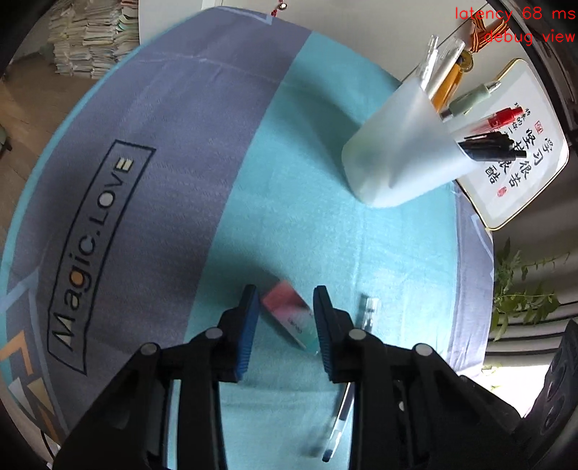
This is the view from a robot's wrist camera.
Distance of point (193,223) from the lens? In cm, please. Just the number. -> 12.4
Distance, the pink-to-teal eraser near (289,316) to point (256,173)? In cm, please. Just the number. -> 9.4
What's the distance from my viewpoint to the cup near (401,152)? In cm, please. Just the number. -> 12.1
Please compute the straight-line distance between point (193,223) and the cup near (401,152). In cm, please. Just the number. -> 13.7
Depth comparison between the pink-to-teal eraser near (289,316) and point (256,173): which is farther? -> point (256,173)
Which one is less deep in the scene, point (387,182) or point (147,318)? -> point (147,318)
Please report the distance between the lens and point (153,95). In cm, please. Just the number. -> 12.9
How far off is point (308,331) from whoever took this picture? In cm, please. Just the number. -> 12.0
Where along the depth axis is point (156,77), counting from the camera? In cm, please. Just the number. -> 13.2
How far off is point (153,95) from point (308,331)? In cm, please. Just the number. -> 21.0
